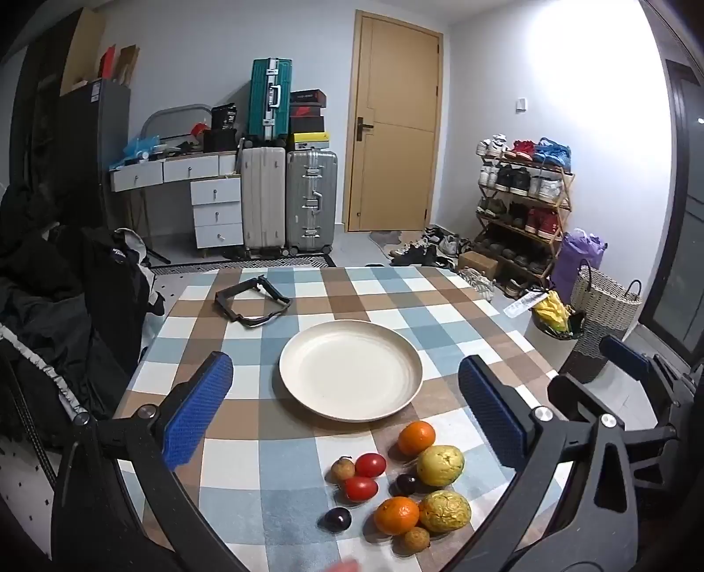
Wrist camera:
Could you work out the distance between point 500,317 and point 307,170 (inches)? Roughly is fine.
Roughly 60 inches

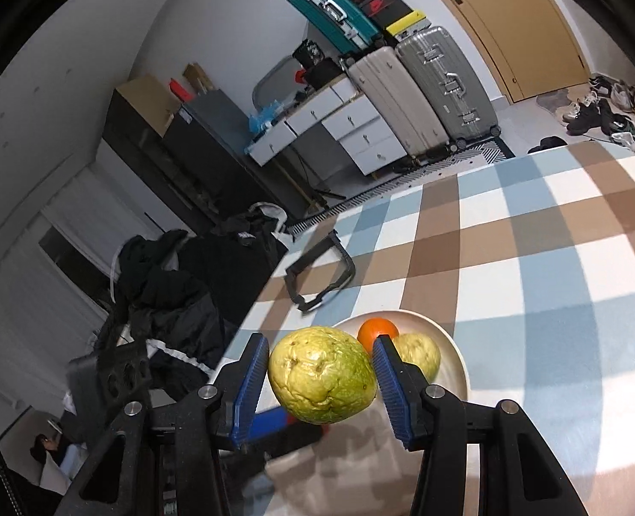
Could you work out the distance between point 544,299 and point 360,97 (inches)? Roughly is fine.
Roughly 62 inches

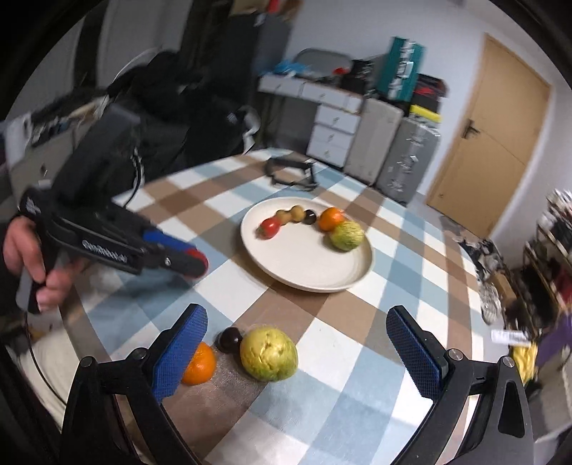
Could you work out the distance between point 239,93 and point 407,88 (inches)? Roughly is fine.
Roughly 59 inches

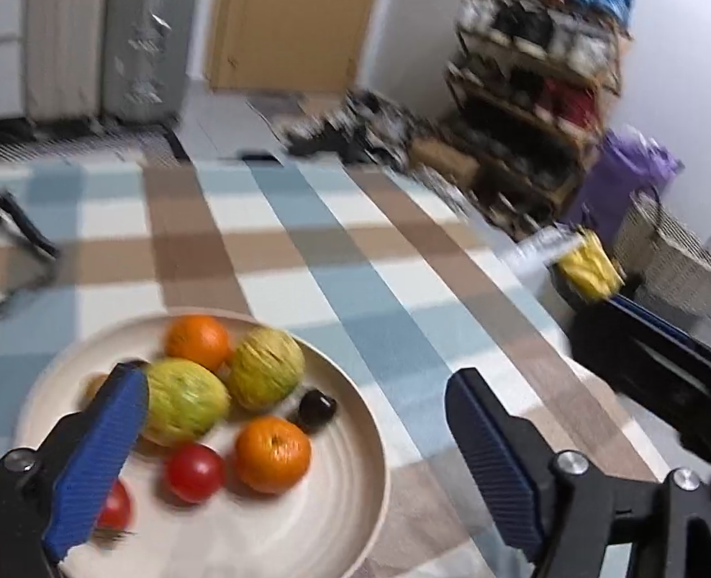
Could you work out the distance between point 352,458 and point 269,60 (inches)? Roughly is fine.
Roughly 92 inches

